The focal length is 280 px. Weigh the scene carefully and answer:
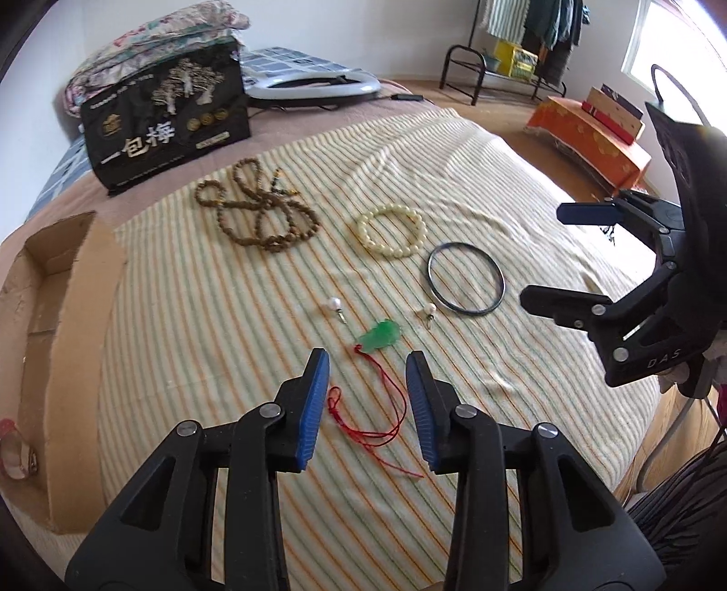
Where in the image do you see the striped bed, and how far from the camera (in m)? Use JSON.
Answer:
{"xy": [227, 318], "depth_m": 0.177}

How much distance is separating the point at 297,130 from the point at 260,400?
34.4 centimetres

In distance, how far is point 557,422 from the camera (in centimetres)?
15.1

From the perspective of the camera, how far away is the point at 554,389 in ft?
0.542

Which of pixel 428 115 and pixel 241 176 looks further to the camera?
pixel 428 115

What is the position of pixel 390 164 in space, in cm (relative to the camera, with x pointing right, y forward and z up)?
(2.9, 29.5, 13.8)

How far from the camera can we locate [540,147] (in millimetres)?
1202

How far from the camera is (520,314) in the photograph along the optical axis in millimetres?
201

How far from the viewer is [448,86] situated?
148.9cm

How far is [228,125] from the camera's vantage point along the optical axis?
0.295 metres

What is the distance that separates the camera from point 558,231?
267 mm

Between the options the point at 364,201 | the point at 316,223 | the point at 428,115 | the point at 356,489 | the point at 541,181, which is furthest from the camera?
the point at 428,115

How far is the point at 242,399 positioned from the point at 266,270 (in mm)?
96

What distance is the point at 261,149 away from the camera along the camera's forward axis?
0.309m

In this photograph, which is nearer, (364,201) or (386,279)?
(386,279)

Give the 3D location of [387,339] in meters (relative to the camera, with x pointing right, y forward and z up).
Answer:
(0.015, 0.180, -0.034)

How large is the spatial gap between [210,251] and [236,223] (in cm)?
3.5

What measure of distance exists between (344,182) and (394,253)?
10.0 centimetres
